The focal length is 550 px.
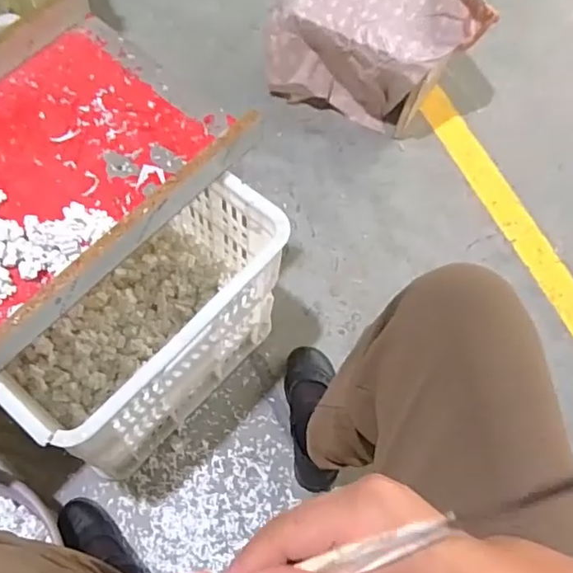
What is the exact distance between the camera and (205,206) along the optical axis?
0.865m

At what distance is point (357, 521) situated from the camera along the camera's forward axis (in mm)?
214

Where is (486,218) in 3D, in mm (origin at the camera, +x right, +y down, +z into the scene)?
(374, -117, 1158)

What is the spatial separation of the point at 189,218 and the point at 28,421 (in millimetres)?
455

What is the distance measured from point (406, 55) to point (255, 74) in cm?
33.0

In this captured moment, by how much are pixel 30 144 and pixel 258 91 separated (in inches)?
24.10

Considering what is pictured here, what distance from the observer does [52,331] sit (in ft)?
2.818

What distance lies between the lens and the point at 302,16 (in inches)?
44.26

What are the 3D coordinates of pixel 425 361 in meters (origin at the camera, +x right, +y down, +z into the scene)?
(0.115, 0.068, 0.482)

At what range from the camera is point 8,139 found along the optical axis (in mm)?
763

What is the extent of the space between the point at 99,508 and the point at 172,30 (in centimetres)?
101.3

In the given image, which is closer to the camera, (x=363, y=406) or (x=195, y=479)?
(x=363, y=406)

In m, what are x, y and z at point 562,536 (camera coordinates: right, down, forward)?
(0.198, 0.184, 0.403)

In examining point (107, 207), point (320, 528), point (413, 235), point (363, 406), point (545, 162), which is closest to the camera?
point (320, 528)

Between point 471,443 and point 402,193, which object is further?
point 402,193

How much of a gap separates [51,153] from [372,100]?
0.719 meters

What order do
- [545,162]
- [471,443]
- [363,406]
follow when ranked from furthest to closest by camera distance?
[545,162], [363,406], [471,443]

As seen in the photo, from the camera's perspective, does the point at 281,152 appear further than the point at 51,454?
Yes

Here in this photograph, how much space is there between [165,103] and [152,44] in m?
0.490

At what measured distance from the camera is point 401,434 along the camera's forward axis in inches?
18.65

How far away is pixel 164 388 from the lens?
739 mm

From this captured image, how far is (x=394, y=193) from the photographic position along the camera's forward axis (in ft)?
3.887

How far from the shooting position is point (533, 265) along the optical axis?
1.128 m
